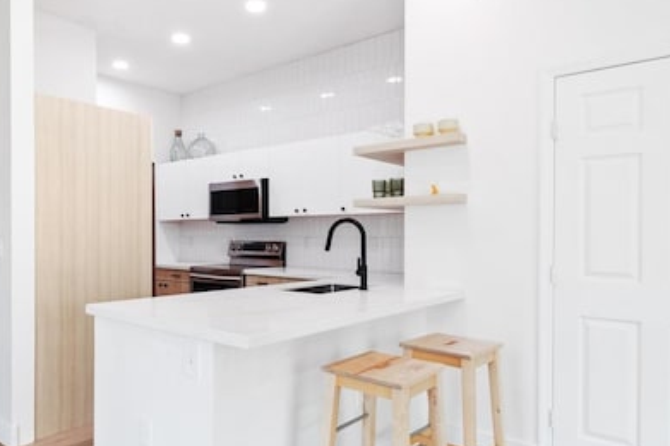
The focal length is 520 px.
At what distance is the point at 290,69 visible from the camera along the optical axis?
5.18 meters

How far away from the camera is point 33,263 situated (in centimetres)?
281

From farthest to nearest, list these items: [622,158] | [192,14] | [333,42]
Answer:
[333,42], [192,14], [622,158]

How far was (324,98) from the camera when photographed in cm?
494

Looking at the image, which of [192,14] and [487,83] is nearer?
[487,83]

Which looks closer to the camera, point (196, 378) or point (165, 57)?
point (196, 378)

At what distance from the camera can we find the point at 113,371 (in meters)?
2.04

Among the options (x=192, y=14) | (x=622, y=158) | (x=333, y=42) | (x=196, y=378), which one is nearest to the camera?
(x=196, y=378)

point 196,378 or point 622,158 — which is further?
point 622,158

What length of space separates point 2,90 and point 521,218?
2.96m

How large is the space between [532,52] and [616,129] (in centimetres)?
57

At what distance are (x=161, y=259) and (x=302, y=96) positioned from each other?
7.94 feet

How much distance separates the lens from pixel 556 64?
2.79 meters

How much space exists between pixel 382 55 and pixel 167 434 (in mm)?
3675

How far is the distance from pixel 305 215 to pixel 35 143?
7.36 ft

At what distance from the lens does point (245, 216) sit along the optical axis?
480 cm

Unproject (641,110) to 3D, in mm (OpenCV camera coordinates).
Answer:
(1351, -498, 2588)

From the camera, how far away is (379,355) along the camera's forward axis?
211cm

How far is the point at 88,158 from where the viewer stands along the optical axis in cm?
321

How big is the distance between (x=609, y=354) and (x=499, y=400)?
0.59 metres

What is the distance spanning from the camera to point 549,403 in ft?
9.08

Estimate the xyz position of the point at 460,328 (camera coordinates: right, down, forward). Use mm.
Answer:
(676, 589, 3008)

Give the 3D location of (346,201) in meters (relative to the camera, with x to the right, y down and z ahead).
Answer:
(0.08, -0.17, 4.29)
